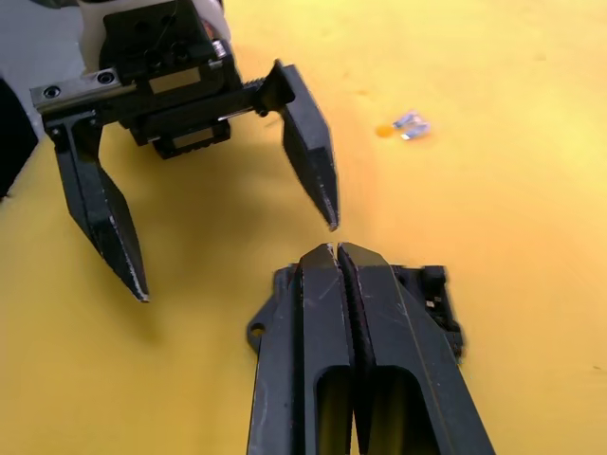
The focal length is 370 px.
(1) Work out how far point <253, 206> is from the camera's viewpoint.
Solution: 17.4 centimeters.
(2) Say the depth of point <193, 98>.
Solution: 16.0 centimeters.
(3) Point <466, 313> or point <435, 370>: which one is nearer the camera?
Solution: Point <435, 370>.
(4) For my depth test, please say which of point <416, 92> and point <279, 332> is the farther object.
Solution: Point <416, 92>.
(5) If you stretched a string from point <416, 92> straight to point <172, 150>, how long would it be?
Solution: 16.0 centimeters.
(6) What depth would a depth sensor at the camera report for point <172, 150>?
Solution: 18.0 centimeters.
(7) Work out how far point <466, 313> is from point <435, 370>.
Solution: 10.4 centimeters.
